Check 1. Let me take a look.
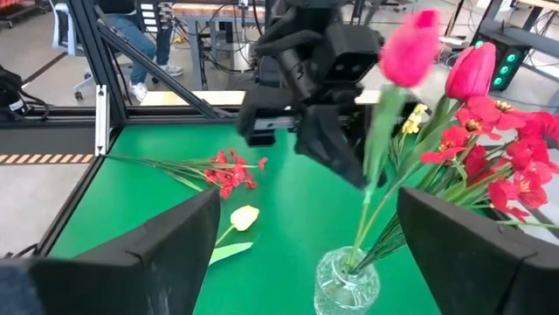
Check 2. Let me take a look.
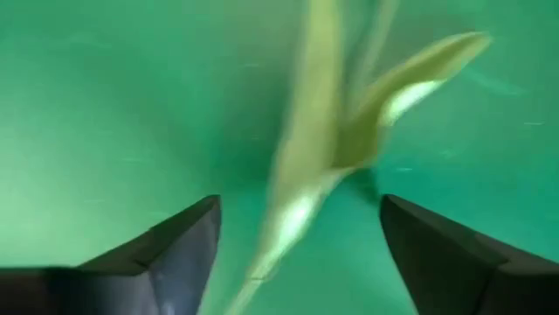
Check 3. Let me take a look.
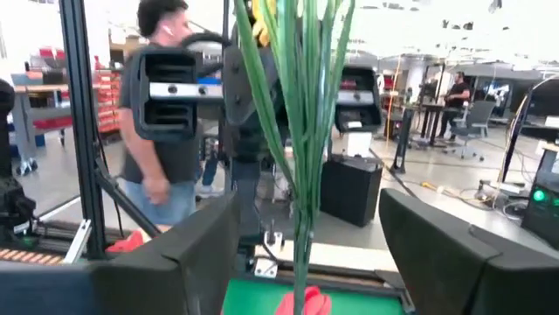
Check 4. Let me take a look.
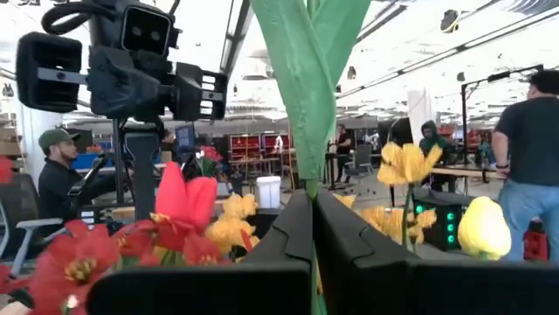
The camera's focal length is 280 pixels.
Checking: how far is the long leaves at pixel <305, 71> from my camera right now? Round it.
4 in
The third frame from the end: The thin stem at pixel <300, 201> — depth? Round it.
4 in
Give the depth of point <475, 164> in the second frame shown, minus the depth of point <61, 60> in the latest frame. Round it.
-5 in
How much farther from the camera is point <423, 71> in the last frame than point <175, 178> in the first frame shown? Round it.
175 in
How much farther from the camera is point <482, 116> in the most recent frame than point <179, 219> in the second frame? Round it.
159 in
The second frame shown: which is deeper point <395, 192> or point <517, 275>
point <395, 192>
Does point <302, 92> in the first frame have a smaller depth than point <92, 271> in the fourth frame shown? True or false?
false
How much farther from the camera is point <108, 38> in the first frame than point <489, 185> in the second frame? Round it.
18 in
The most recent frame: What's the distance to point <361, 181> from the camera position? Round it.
226 in
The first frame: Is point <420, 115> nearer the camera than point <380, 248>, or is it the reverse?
point <380, 248>
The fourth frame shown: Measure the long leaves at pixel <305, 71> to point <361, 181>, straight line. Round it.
233 in
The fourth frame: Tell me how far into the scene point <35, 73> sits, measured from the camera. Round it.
9 in
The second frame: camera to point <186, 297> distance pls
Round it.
3 in
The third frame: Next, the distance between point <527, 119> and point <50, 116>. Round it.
239 in
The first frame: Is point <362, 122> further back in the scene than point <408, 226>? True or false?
true
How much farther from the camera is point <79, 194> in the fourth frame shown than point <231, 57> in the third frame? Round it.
67 in
